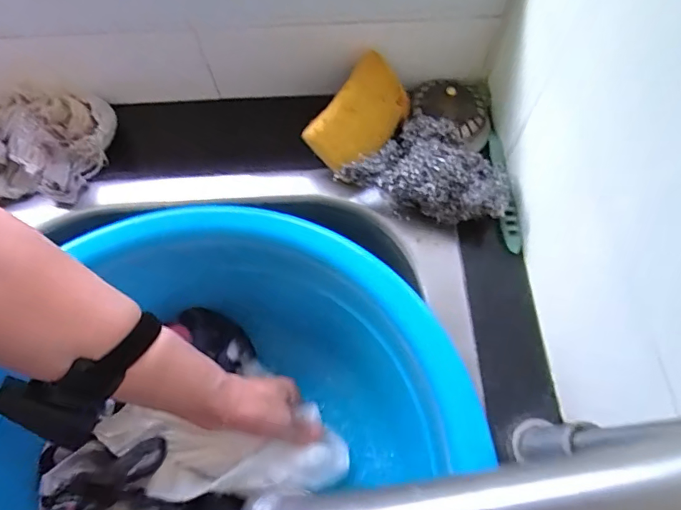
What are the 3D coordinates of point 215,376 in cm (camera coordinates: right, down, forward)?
(-10.4, 10.2, 40.4)

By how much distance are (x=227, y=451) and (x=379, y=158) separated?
0.980 feet

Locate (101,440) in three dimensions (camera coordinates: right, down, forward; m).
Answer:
(-0.210, 0.163, 0.427)

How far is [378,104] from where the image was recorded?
1.408ft

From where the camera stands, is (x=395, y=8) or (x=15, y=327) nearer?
(x=15, y=327)

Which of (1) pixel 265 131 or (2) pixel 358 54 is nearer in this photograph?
(2) pixel 358 54

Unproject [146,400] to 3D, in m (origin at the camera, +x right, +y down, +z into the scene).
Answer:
(-0.153, 0.115, 0.381)

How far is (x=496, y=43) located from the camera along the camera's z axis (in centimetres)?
43.4

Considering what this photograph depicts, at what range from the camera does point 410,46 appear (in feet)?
1.429

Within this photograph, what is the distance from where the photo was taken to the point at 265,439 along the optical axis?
1.442 feet

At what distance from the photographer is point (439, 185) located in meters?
0.390

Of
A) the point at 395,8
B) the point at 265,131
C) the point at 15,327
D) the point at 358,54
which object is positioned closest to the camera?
the point at 15,327

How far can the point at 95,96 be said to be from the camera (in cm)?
47.1

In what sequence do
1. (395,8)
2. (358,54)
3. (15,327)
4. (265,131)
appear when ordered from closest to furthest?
(15,327), (395,8), (358,54), (265,131)

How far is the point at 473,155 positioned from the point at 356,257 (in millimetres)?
136

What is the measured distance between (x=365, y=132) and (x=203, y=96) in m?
0.180

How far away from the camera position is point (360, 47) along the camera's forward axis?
433mm

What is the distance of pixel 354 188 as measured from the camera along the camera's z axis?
0.449 metres

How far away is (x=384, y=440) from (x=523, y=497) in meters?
0.437

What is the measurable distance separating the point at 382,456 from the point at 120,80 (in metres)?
0.456

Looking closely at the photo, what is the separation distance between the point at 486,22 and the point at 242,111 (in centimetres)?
25.1

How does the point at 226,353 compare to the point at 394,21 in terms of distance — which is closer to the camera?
the point at 394,21

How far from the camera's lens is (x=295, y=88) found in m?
0.478
